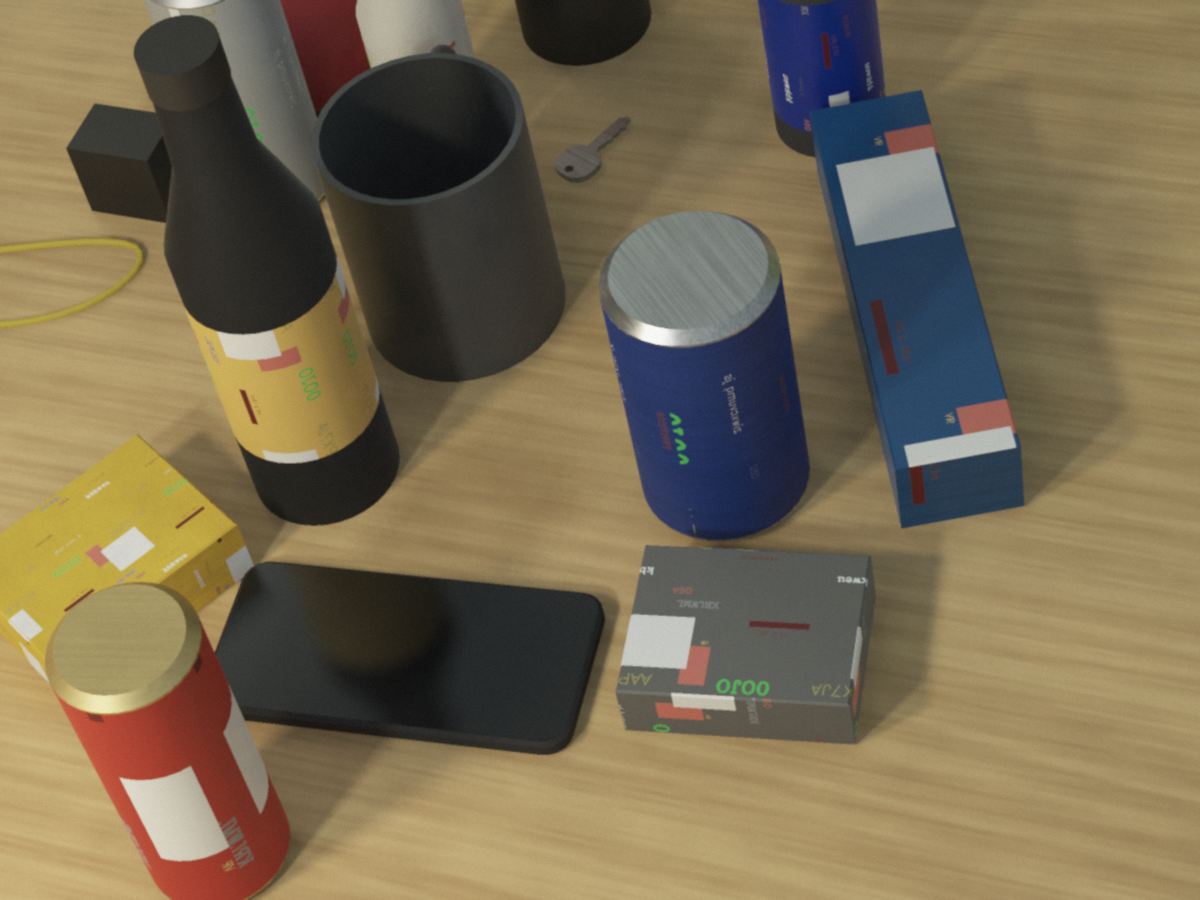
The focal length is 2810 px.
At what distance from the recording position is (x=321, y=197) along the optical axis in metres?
1.23

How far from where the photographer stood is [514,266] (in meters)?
1.12

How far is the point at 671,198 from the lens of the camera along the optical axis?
1.21m

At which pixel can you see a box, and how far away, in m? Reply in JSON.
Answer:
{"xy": [748, 644], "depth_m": 1.018}

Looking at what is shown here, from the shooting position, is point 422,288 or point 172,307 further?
point 172,307

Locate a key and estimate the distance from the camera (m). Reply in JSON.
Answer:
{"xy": [588, 155], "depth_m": 1.224}

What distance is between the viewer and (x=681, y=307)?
1.00 meters

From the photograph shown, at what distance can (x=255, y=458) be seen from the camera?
1.10 meters

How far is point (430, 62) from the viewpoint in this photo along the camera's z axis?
3.706 ft

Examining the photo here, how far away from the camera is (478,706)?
40.97 inches

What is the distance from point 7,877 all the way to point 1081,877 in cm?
39.0

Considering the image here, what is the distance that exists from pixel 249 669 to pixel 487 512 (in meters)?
0.11

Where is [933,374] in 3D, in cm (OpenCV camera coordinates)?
(12.7, -2.9, 107.1)

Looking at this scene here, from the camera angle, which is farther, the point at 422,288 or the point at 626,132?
the point at 626,132

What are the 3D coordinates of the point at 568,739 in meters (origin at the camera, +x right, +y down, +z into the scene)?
(-0.012, 0.106, 1.030)

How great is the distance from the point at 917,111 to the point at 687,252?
0.628ft

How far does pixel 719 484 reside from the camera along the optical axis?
3.447ft

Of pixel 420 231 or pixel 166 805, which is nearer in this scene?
pixel 166 805

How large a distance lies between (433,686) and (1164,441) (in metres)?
0.30
